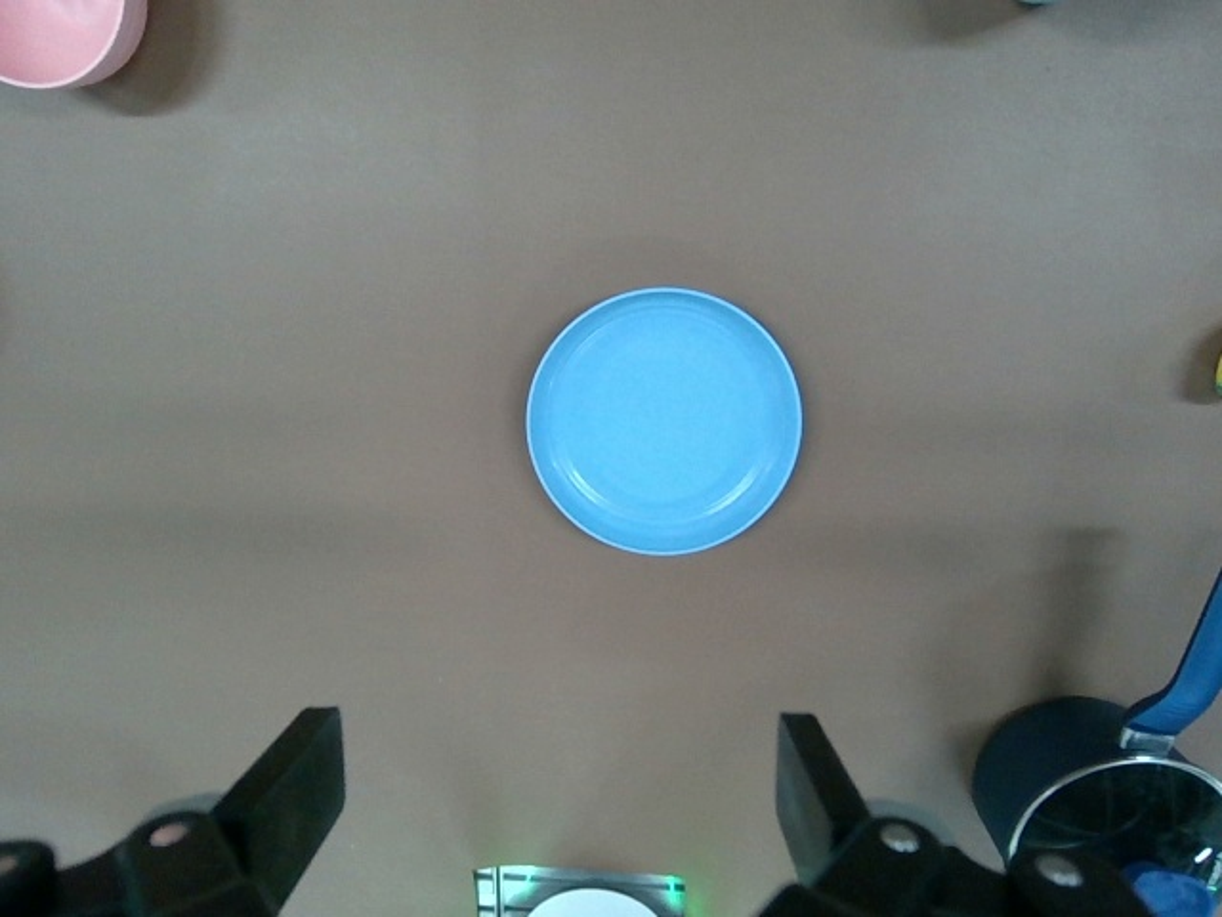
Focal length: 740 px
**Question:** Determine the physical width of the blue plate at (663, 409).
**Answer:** 19.9 cm wide.

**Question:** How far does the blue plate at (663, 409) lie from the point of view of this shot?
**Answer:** The blue plate at (663, 409) sits about 54.8 cm away.

